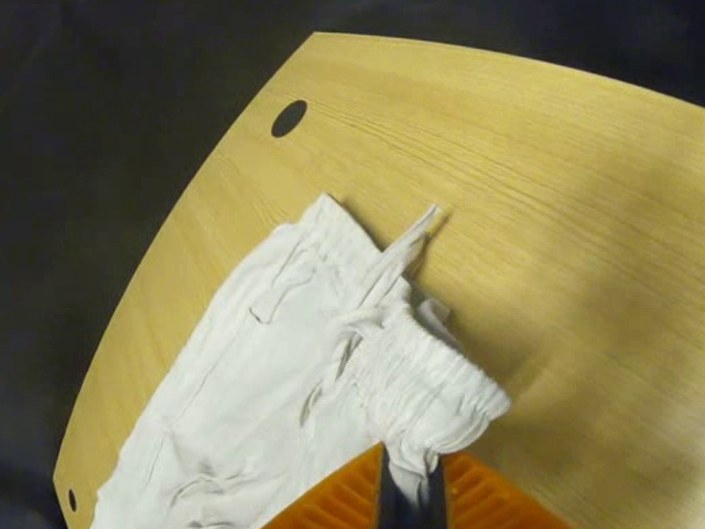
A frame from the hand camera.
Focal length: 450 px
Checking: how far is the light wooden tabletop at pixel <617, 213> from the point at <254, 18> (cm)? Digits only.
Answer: 51.0
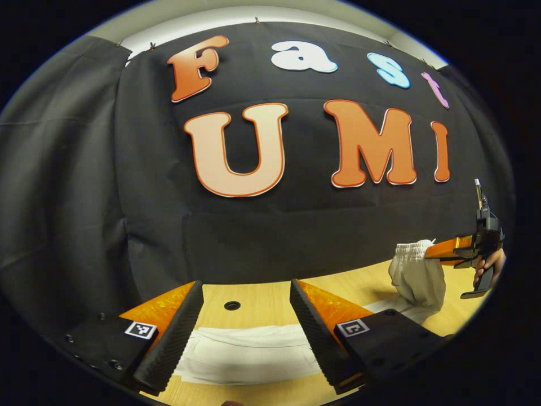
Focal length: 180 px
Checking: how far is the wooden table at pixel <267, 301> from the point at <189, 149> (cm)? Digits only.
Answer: 66.0
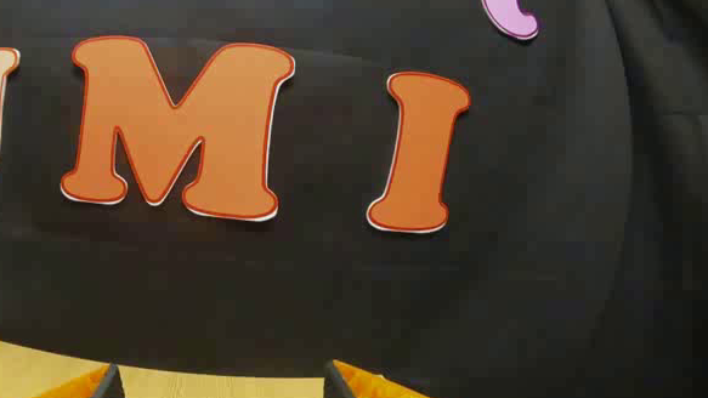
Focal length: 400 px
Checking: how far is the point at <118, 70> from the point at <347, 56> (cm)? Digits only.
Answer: 36.2
